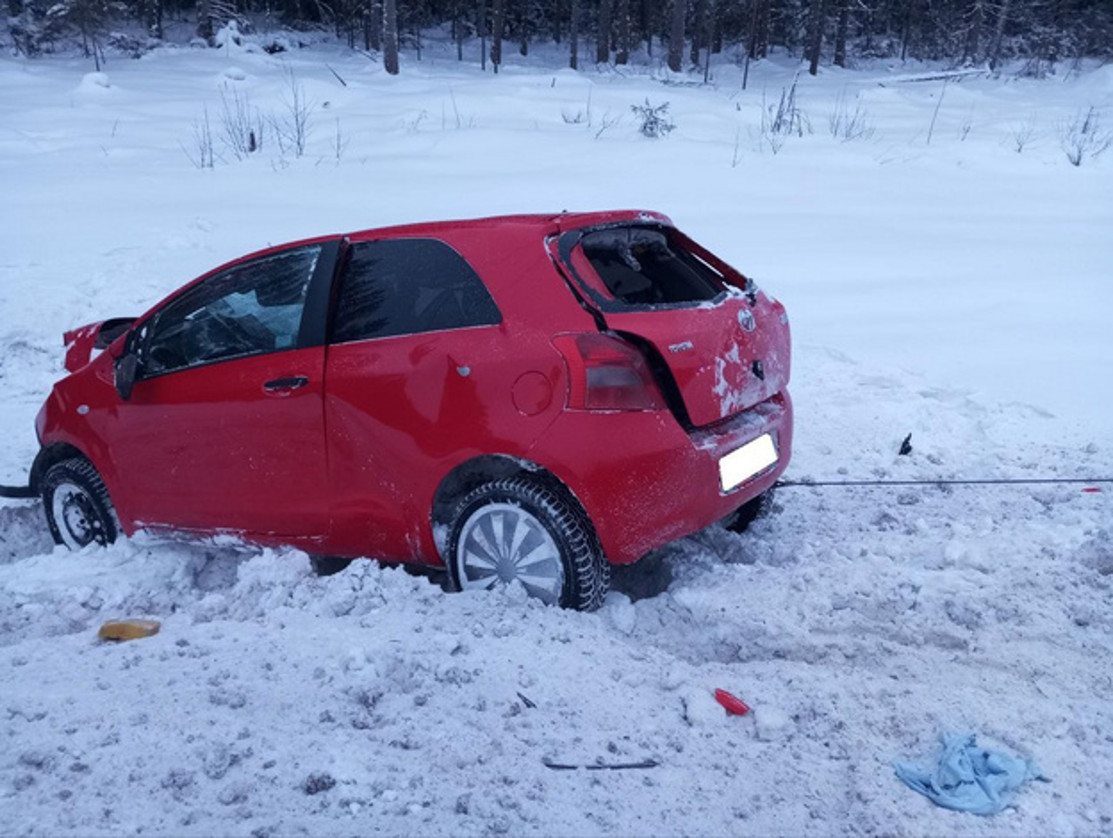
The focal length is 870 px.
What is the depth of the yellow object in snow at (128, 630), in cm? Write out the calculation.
Opposite edges: (97, 633), (160, 627)
True size ≈ 24.3 cm
Size in the image = √((160 - 97)² + (633 - 627)²) = 63 px
Distance = focal length × true size / size in the image = 870 × 24.3 / 63 = 335.6 cm
